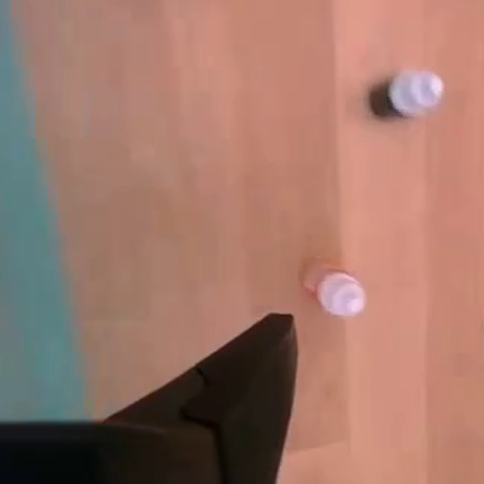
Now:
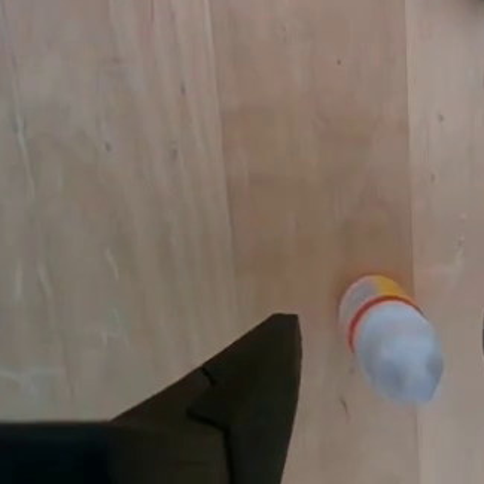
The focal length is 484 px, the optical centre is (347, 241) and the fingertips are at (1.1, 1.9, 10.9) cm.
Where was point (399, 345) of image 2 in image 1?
[341, 294]
